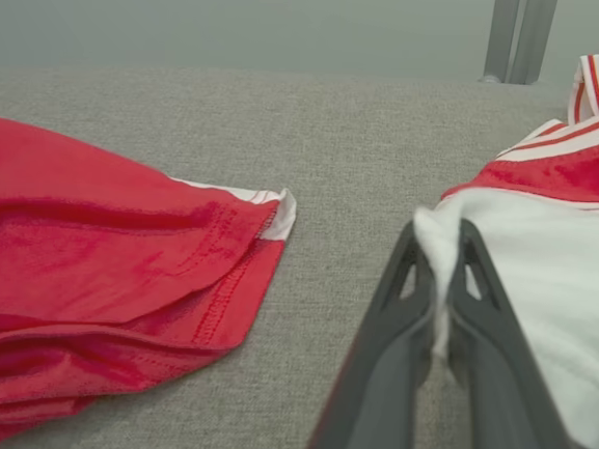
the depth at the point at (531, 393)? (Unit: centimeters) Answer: 6.3 cm
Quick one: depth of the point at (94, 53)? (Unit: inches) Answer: 29.3 in
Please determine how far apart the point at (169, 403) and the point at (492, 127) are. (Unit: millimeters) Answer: 235 mm
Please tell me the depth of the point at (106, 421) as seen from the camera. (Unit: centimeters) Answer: 18.1 cm
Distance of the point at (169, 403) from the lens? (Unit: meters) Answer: 0.182 m
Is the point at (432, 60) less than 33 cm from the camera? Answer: no
